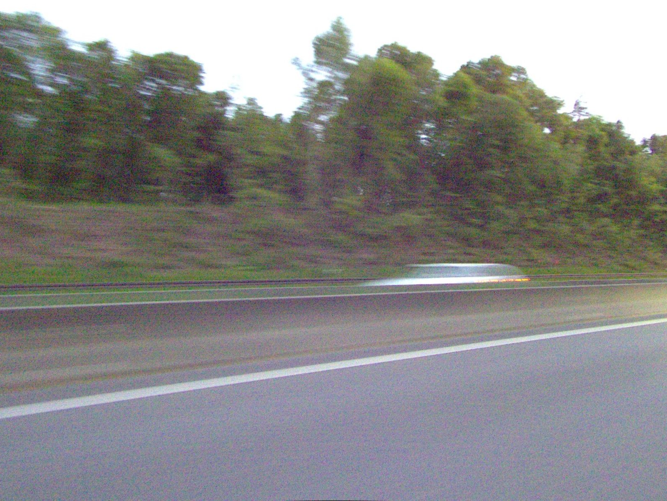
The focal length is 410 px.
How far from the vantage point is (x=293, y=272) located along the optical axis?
101 feet

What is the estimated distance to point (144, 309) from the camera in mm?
5063

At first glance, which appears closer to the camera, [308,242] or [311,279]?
[311,279]

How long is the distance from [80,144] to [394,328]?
65146 mm

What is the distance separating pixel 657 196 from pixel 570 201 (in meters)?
18.7

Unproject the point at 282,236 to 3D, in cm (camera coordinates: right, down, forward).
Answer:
(-452, -118, 3603)

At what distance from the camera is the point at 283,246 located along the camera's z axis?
34.5 meters

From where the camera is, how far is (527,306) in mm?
8825

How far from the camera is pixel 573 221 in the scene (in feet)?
200

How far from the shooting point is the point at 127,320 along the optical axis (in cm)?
497

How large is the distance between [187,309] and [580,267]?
55487 millimetres

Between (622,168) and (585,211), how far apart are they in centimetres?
808

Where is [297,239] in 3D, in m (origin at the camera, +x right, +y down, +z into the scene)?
(-3.16, -0.91, 36.00)

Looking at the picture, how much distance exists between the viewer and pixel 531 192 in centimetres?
6519

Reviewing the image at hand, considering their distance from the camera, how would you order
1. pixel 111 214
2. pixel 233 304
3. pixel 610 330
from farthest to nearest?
pixel 111 214, pixel 610 330, pixel 233 304

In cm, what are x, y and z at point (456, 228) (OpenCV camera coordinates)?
(1443, -242, 4795)

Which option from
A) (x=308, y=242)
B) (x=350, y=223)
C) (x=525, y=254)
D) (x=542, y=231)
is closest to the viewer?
(x=308, y=242)

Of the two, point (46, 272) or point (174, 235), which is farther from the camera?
point (174, 235)

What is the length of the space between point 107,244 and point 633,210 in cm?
8118

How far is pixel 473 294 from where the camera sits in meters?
8.09

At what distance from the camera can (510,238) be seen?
49.6 meters

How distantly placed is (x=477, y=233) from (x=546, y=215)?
645 inches

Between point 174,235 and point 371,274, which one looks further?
point 371,274
